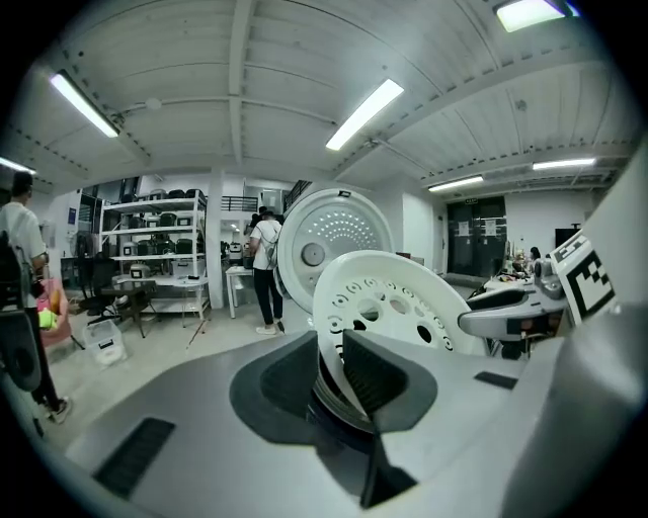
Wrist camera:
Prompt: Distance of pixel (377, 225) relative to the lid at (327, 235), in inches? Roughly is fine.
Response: From the lid at (327, 235) to pixel (377, 225) it is 5 in.

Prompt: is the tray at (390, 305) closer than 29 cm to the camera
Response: Yes.

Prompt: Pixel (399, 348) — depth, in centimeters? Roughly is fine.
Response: The camera is separated from pixel (399, 348) by 7 cm.

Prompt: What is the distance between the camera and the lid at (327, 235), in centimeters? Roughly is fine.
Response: From the viewpoint of this photo, the lid at (327, 235) is 30 cm away.

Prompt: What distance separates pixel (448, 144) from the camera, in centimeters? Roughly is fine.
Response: Along the camera's viewing axis, pixel (448, 144) is 175 cm out.

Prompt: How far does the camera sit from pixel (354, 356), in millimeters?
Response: Measured from the camera, pixel (354, 356) is 83 mm away.

